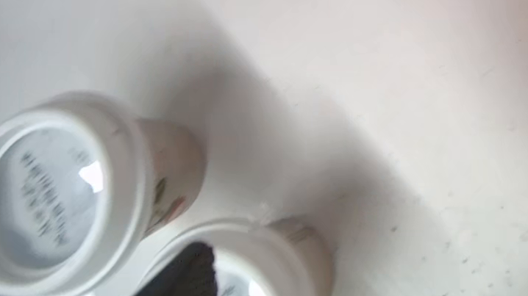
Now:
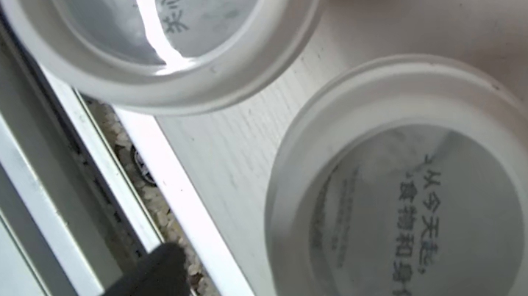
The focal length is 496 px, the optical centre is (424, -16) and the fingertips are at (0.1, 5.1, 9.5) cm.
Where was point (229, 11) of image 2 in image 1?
[89, 224]
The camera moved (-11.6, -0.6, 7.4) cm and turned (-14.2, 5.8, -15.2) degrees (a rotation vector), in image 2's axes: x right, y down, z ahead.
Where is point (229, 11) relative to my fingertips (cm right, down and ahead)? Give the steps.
In image 1: (89, 224)
Lens distortion: small
Without the rotation = (89, 224) rotated by (14.2, -5.8, 15.2) degrees = (-1, -1)
Disparity in x = -1 − 229 = -230 px
Pixels from centre = -1 − 424 = -425 px
Depth = (focal length × move right − pixels from centre × move ahead) ÷ disparity = (496 × (-11.6) − (-425) × 7.4) ÷ (-230) = (-5753.6 − (-3145)) ÷ (-230) = -2608.6 ÷ (-230) = 11.3 cm
Right of the camera = (x − centre x) × depth ÷ focal length = (229 − 424) × 11.3 ÷ 496 = -4.4 cm
Down from the camera = (y − centre y) × depth ÷ focal length = (11 − (-16)) × 11.3 ÷ 496 = 0.6 cm
From the fingertips = (right, down, depth) − fingertips = (-4.4, 0.6, 11.3) − (0.1, 5.1, 9.5) = (-4.5, -4.5, 1.8) cm
Would closing now pinch that exact spot? no
